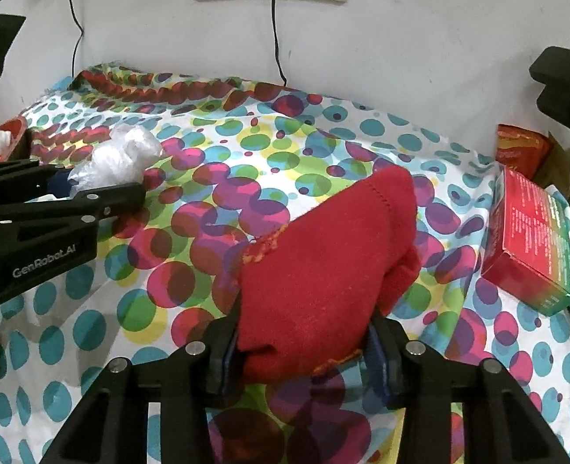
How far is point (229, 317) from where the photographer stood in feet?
0.308

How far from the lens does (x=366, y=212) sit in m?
0.095

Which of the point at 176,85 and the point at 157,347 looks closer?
the point at 157,347

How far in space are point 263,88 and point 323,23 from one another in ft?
0.317

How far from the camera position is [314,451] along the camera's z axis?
0.282 feet

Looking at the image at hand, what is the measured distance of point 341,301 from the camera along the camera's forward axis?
0.082 metres

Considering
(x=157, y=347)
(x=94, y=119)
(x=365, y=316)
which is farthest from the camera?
(x=94, y=119)

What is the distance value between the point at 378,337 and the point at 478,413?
0.043m

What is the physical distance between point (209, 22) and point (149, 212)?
22.9cm

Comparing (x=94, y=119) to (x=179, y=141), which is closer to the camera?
(x=179, y=141)

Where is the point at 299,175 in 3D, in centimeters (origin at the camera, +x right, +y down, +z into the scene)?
(1.0, -4.0, 19.0)

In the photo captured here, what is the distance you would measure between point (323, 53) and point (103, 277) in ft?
0.882

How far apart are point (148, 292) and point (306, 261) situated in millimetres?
94

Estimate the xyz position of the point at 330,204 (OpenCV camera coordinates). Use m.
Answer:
(0.017, -0.010, 0.101)

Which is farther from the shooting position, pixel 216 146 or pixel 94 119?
pixel 94 119

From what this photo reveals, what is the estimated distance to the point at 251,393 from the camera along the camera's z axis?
10.3 centimetres

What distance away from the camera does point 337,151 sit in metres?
0.203

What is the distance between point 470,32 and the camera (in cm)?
15.1

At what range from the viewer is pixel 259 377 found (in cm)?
8.3

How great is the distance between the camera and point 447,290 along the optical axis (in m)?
0.120

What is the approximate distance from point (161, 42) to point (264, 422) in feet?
1.289

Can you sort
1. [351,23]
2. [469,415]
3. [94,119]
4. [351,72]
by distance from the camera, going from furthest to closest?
[94,119], [351,72], [351,23], [469,415]

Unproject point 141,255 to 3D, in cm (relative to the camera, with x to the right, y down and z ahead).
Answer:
(-8.6, 1.4, 14.6)
